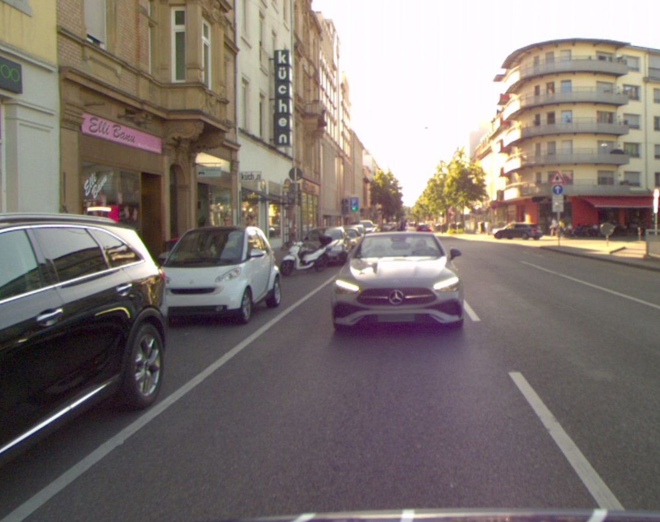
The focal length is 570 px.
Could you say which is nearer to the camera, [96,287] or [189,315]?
[96,287]

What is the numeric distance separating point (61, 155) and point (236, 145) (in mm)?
10651

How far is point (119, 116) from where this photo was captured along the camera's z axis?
45.8 ft

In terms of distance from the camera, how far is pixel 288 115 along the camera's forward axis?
28.3 metres

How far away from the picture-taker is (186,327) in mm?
8881

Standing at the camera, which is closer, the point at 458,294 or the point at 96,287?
the point at 96,287

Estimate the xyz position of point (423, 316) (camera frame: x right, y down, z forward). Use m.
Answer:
(1.20, 0.72, 7.32)

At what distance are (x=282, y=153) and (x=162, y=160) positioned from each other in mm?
14825

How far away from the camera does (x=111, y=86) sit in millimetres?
13614

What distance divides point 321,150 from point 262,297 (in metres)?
35.8

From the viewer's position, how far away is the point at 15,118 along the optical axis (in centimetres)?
1056

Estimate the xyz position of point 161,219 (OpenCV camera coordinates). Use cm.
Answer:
(-453, -117, 1615)

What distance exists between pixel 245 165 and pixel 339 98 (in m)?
37.8

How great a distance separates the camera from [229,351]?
26.0 feet

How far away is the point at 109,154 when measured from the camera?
1348 cm

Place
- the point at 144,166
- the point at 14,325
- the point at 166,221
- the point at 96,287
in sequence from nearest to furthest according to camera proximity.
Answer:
1. the point at 14,325
2. the point at 96,287
3. the point at 144,166
4. the point at 166,221

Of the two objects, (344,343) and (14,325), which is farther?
(344,343)

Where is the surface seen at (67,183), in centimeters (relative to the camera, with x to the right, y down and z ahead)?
(-515, -158, 1201)

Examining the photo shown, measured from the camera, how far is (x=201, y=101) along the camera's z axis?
634 inches

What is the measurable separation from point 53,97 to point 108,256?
787 cm

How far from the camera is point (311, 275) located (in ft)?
61.3

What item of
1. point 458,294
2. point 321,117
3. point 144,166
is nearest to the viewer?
point 458,294

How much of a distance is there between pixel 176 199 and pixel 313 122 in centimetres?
2126
